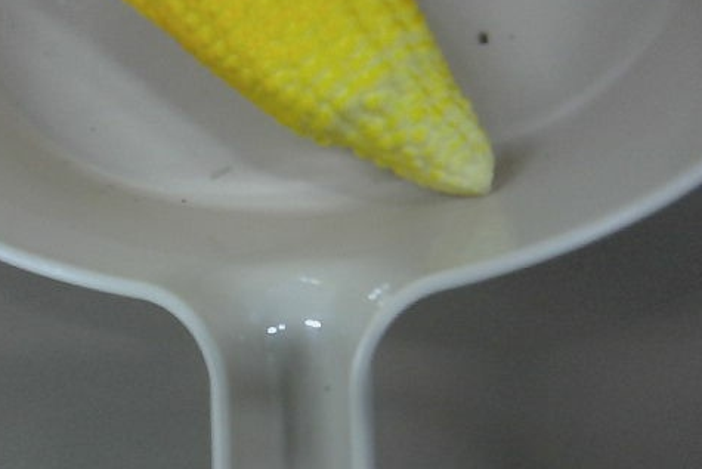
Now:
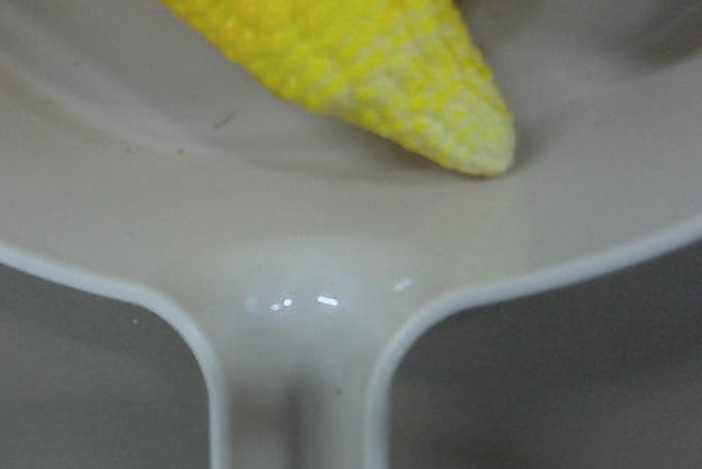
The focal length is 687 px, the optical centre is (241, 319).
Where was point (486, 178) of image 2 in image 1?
moved
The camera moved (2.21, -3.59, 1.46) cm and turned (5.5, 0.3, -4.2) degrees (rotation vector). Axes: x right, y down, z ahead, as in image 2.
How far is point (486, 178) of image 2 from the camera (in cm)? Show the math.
Match in image 1: it moved, so can't triangulate
Estimated depth ≈ 14.7 cm
